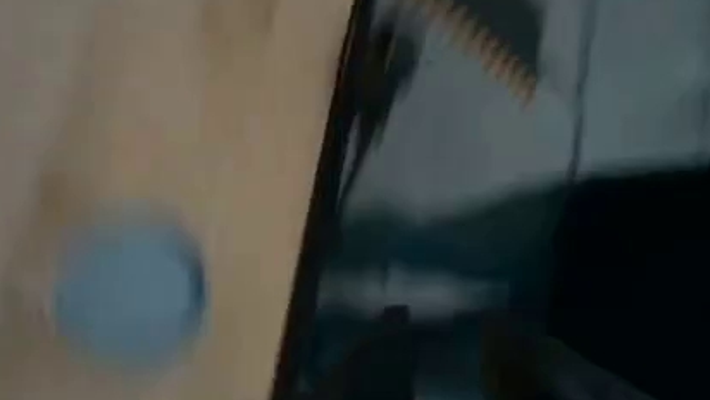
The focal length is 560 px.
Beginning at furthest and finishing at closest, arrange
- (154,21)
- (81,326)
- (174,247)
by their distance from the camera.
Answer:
(154,21) > (174,247) > (81,326)

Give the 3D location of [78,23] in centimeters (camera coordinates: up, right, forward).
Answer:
(9.0, -14.1, 30.5)

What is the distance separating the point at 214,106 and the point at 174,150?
4.0 centimetres

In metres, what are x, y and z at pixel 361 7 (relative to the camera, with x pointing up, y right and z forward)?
(0.148, 0.006, 0.443)

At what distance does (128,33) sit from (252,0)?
0.294ft

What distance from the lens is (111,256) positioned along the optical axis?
9.74 inches

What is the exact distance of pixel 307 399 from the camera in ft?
0.219

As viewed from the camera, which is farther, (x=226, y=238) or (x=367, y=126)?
(x=367, y=126)

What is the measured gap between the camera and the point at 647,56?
124.49 inches

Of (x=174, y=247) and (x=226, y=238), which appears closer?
(x=174, y=247)

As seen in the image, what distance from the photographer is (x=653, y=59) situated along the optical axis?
3221 millimetres

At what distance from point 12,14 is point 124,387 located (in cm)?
19.1

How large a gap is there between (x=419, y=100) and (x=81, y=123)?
1.530m

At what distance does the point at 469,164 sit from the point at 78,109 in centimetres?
169.3

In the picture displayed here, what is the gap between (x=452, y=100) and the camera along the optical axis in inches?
74.26

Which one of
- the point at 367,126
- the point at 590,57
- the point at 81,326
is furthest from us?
the point at 590,57

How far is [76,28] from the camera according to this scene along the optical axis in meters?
0.305

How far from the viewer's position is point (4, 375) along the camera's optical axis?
0.261m

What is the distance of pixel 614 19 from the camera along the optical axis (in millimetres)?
2875

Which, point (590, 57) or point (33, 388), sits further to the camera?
point (590, 57)

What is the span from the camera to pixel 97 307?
0.785 ft

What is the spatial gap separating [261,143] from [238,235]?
0.202ft

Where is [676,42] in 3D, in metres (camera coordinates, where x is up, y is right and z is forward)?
(1.030, 2.093, 3.522)
